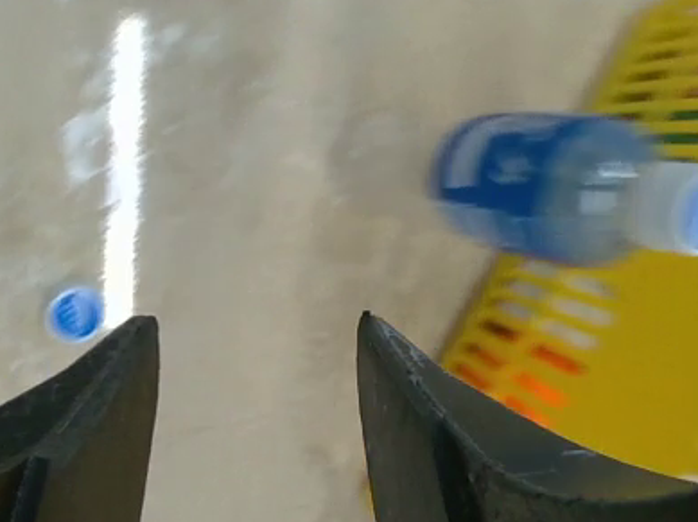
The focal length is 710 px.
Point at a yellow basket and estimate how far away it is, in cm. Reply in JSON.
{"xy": [675, 365], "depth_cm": 31.4}
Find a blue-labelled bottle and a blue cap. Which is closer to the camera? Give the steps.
Blue-labelled bottle: pixel (544, 185), depth ≈ 26.2 cm
Blue cap: pixel (74, 314), depth ≈ 35.9 cm
Comparison: 26.2 < 35.9
Closer: blue-labelled bottle
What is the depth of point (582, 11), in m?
0.421
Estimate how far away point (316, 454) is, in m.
0.431
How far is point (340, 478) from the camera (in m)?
0.442
